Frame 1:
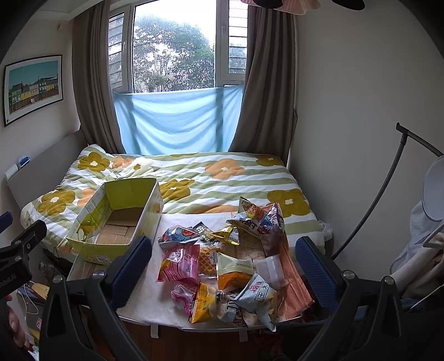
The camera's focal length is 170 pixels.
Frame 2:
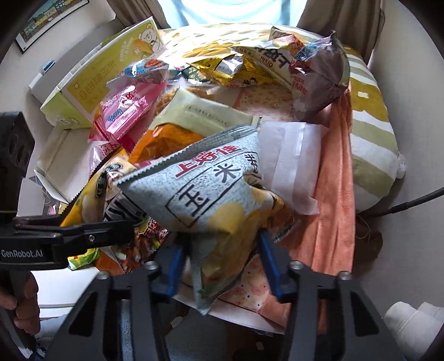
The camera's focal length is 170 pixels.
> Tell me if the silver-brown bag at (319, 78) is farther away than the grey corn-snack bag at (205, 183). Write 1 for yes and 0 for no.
1
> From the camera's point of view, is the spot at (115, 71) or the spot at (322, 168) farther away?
the spot at (115, 71)
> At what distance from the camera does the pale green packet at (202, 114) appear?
5.1 inches
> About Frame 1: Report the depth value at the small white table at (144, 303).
12.7 inches
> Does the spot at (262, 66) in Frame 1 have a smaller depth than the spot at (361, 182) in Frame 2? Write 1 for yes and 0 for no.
0
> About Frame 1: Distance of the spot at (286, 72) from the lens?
45.1 inches
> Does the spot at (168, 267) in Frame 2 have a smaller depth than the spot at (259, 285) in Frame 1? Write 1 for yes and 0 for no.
1
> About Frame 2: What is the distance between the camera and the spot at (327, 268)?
3.2 inches
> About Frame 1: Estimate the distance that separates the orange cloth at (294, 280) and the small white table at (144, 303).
14.4 inches
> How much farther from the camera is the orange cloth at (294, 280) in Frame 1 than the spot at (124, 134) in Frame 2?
5.9 inches
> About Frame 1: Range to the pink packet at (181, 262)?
14.4 inches
